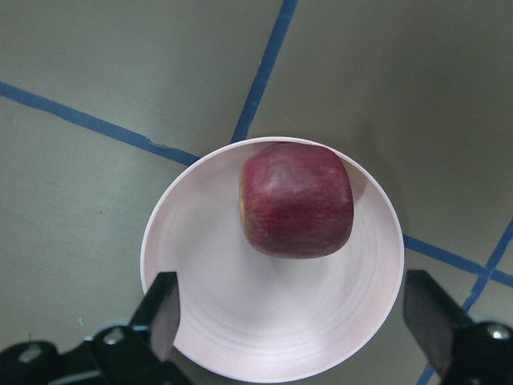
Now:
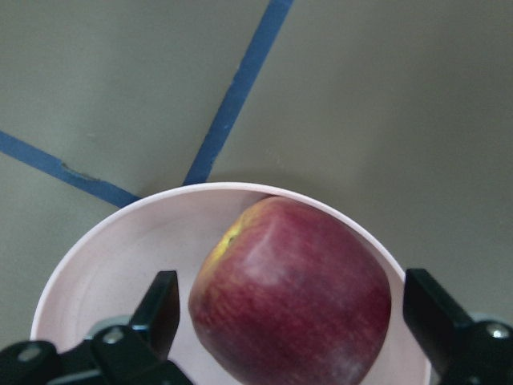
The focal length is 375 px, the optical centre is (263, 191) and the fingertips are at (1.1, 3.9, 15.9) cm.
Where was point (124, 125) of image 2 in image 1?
[187, 109]
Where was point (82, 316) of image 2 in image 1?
[169, 242]
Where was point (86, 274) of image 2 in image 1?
[171, 211]
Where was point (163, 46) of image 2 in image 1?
[209, 54]
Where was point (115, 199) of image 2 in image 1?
[184, 160]
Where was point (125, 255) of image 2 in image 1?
[194, 197]
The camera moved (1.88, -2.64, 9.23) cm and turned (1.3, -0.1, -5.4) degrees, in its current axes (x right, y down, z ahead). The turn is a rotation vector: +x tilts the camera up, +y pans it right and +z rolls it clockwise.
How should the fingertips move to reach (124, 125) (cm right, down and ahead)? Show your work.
Match in image 1: (187, 109)
Lens distortion: small
Corrected for the turn = (187, 109) rotated by (-1.3, 0.1, 5.4) degrees = (196, 111)
Disparity in x = 196 − 124 = 72 px
Pixels from centre = 196 − 263 = -67 px
Depth = (focal length × move right − pixels from centre × move ahead) ÷ disparity = (375 × 1.88 − (-67) × 9.23) ÷ 72 = (705 − (-618.41)) ÷ 72 = 1323.41 ÷ 72 = 18.4 cm
Right of the camera = (x − centre x) × depth ÷ focal length = (124 − 263) × 18.4 ÷ 375 = -6.8 cm
Down from the camera = (y − centre y) × depth ÷ focal length = (125 − 191) × 18.4 ÷ 375 = -3.2 cm
Offset = (right, down, depth) − fingertips = (-6.8, -3.2, 18.4) − (1.1, 3.9, 15.9) = (-7.9, -7.1, 2.5) cm
If I closed now, would that point be between the fingertips? no
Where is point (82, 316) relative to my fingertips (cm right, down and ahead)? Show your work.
Match in image 1: (169, 242)
Lens distortion: small
Corrected for the turn = (169, 242) rotated by (-1.3, 0.1, 5.4) degrees = (165, 242)
Disparity in x = 165 − 82 = 83 px
Pixels from centre = 165 − 263 = -98 px
Depth = (focal length × move right − pixels from centre × move ahead) ÷ disparity = (375 × 1.88 − (-98) × 9.23) ÷ 83 = (705 − (-904.54)) ÷ 83 = 1609.54 ÷ 83 = 19.4 cm
Right of the camera = (x − centre x) × depth ÷ focal length = (82 − 263) × 19.4 ÷ 375 = -9.4 cm
Down from the camera = (y − centre y) × depth ÷ focal length = (316 − 191) × 19.4 ÷ 375 = 6.5 cm
Offset = (right, down, depth) − fingertips = (-9.4, 6.5, 19.4) − (1.1, 3.9, 15.9) = (-10.5, 2.6, 3.5) cm
If I closed now, would that point be between the fingertips? no
